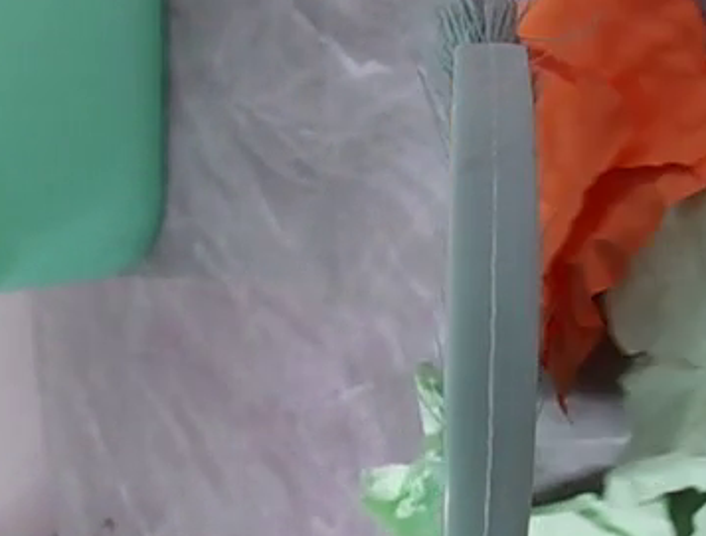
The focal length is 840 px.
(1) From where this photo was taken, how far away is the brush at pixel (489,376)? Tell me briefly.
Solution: Somewhere near 0.082 m.
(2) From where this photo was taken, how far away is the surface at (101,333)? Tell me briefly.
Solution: Somewhere near 0.527 m.
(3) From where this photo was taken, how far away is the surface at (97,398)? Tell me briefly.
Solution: Somewhere near 0.542 m.
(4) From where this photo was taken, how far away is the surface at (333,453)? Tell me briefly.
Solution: Somewhere near 0.308 m.
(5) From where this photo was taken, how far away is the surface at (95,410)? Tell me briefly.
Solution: Somewhere near 0.549 m.
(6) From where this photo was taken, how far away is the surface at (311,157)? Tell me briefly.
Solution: Somewhere near 0.311 m.
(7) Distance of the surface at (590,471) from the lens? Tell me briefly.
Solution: It's 0.208 m away.
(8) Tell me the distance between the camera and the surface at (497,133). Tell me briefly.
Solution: About 0.091 m.
